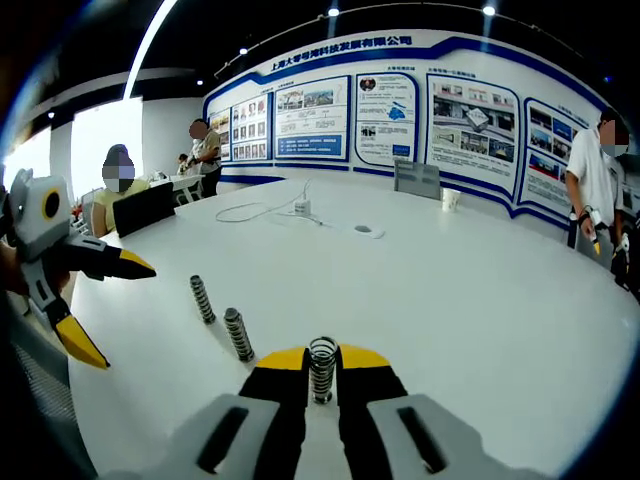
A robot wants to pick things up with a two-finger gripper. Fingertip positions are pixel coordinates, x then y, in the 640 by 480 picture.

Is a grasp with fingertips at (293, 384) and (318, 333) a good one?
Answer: No

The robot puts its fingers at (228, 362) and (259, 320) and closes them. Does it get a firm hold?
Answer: Yes

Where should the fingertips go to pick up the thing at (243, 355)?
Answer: [[233, 362], [246, 316]]

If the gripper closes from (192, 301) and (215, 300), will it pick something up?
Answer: Yes

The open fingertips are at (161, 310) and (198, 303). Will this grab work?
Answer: No

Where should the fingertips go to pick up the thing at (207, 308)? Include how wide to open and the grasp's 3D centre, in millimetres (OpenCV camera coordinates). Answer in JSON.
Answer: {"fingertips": [[178, 304], [230, 299]], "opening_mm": 63, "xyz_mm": [-129, 58, 193]}

